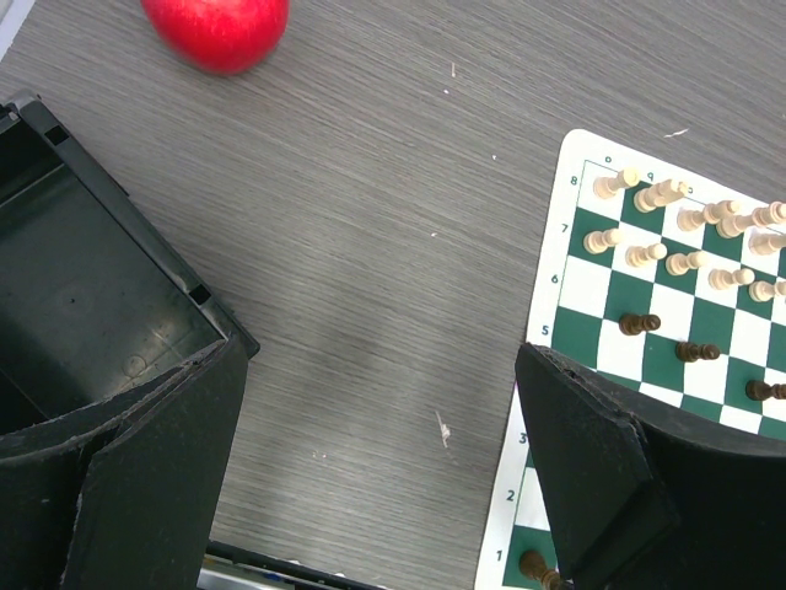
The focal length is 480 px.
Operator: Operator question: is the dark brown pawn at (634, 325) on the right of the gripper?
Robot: yes
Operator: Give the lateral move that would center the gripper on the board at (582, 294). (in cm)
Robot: right by 14 cm
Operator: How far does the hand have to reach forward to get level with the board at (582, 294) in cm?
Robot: 13 cm
